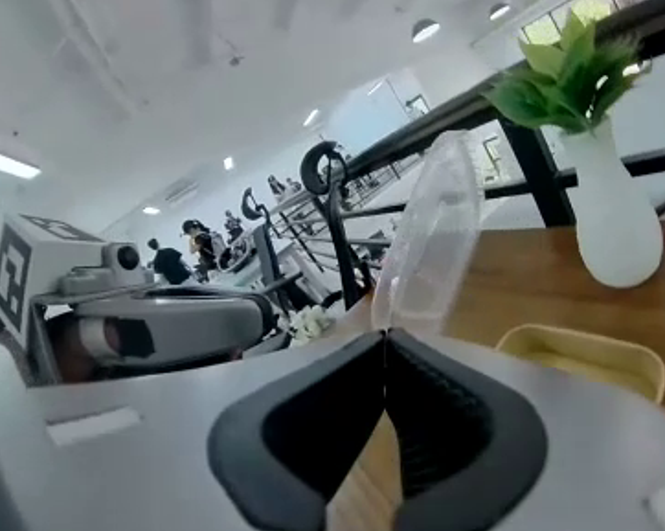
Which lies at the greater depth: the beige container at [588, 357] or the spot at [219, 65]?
spot at [219, 65]

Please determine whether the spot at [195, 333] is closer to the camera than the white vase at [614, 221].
yes

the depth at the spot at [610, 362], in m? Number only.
0.213

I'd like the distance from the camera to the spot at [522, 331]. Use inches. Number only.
12.3

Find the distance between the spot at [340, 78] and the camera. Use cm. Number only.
495.5

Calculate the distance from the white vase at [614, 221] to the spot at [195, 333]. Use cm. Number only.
41.2

